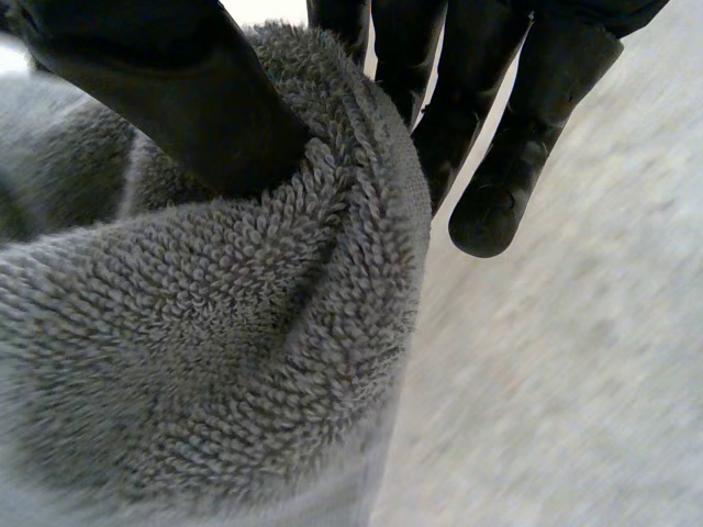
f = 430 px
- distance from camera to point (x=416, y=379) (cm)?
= 59.2
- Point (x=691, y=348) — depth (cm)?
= 47.4
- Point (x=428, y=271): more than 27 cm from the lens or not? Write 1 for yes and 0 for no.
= 1
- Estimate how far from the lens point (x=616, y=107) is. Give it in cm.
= 59.8
